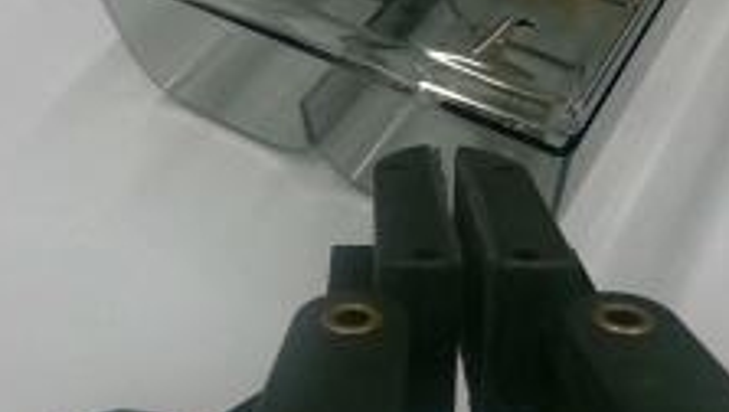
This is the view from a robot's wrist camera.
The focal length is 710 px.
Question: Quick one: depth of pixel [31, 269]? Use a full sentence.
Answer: The distance between the camera and pixel [31, 269] comes out to 173 mm.

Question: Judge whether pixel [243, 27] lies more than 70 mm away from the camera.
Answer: yes

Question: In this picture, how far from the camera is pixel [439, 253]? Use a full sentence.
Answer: The camera sees pixel [439, 253] at a depth of 82 mm.

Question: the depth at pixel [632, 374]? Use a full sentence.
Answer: Looking through the camera, pixel [632, 374] is about 65 mm away.

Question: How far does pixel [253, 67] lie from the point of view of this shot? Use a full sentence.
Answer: The scene depth at pixel [253, 67] is 157 mm.

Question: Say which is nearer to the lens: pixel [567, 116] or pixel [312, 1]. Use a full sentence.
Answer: Measured from the camera, the closer of pixel [567, 116] and pixel [312, 1] is pixel [567, 116].

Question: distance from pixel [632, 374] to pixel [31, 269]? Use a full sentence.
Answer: Pixel [632, 374] and pixel [31, 269] sit about 151 mm from each other.

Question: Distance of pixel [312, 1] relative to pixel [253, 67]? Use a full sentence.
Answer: Between pixel [253, 67] and pixel [312, 1], the distance is 65 mm.

